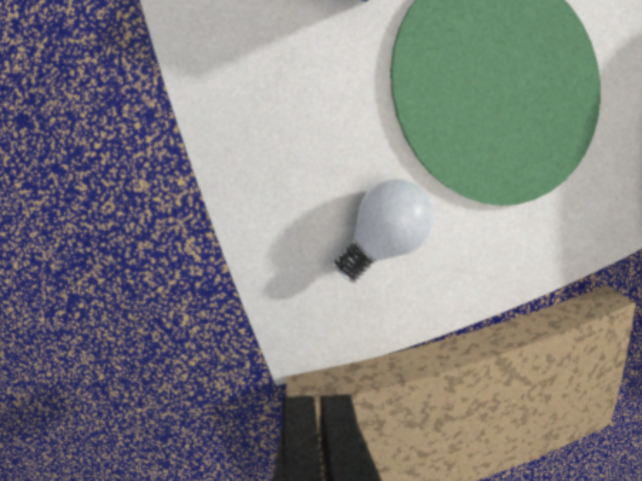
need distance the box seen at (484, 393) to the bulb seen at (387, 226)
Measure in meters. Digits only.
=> 0.091
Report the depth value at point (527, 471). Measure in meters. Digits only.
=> 0.227
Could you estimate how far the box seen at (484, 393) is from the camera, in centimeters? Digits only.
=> 16.8
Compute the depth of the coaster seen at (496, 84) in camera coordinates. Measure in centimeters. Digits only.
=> 14.9
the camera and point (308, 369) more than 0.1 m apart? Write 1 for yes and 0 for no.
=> 1
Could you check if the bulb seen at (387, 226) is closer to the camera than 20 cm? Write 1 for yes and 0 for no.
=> 1
